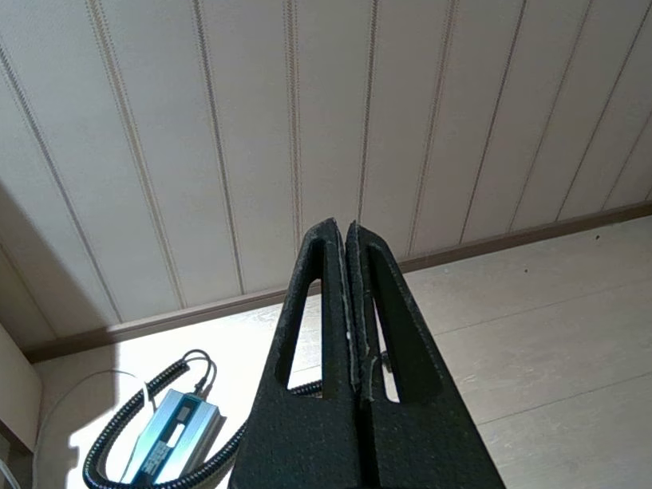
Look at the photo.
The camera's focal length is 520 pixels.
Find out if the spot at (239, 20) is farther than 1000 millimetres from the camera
No.
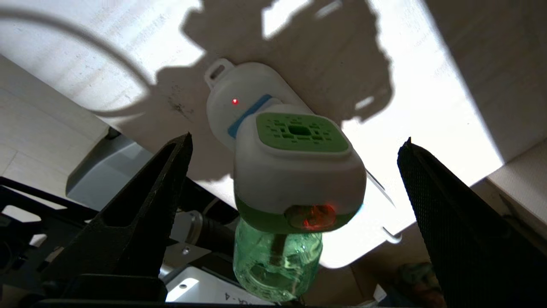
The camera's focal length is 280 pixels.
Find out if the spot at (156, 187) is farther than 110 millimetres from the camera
No.
